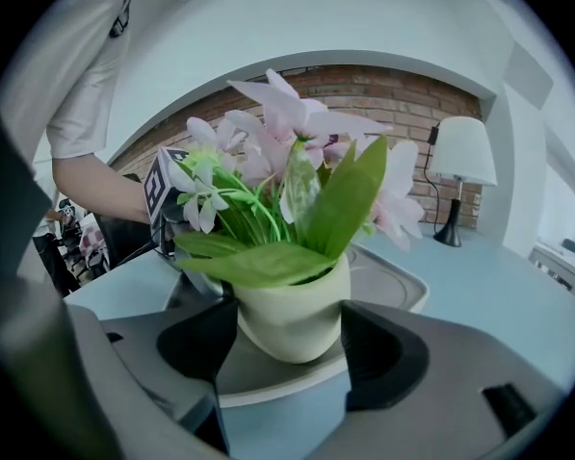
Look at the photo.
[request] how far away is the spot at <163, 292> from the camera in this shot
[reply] about 18.0 cm
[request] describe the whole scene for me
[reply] A gripper is around a cream pot of pale pink and white flowers with green leaves, over a gray tray on a light blue table. A lamp with a white shade stands behind it to the right, in front of a brick wall section under a white arch. At left, a person's arm in a white short sleeve reaches in, next to an object with a black and white marker pattern.
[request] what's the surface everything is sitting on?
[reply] a light blue tabletop
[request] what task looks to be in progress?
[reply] gripping a potted plant at the tray
